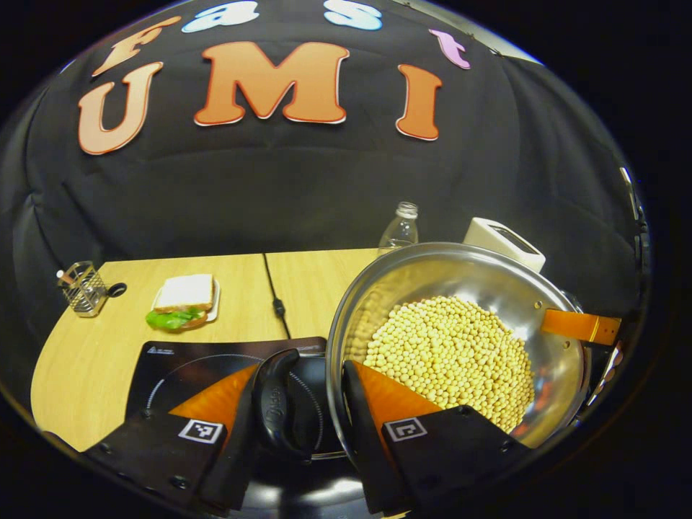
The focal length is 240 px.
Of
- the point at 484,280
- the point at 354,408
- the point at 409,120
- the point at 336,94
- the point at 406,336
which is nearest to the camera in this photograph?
the point at 354,408

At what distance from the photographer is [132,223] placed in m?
0.410

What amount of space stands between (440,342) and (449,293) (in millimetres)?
73

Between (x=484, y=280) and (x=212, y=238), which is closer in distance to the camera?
(x=484, y=280)

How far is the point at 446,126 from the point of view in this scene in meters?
0.521

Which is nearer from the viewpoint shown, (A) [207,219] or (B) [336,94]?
(B) [336,94]

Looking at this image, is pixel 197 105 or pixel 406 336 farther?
pixel 197 105

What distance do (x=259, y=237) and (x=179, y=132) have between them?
14.76 inches

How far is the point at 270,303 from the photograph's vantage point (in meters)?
0.403

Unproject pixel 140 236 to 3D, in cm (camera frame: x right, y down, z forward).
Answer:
(-55.5, -7.5, 44.1)

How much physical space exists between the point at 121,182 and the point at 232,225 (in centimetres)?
34.8

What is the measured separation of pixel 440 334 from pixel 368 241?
49.6 centimetres

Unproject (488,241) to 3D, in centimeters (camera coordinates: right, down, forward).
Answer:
(32.9, -4.5, 45.2)

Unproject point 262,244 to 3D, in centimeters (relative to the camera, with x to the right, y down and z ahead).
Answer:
(-22.3, -4.6, 59.0)

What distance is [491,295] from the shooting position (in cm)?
23.9

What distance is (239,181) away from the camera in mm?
467

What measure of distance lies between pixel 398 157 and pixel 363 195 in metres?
0.152

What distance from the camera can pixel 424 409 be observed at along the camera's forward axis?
0.257 feet

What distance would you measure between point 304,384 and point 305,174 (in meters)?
0.489

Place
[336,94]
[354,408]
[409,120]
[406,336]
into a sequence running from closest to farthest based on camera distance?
[354,408], [406,336], [336,94], [409,120]

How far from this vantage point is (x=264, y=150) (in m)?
0.444

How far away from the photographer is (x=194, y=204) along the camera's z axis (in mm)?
457

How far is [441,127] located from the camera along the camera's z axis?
520 millimetres
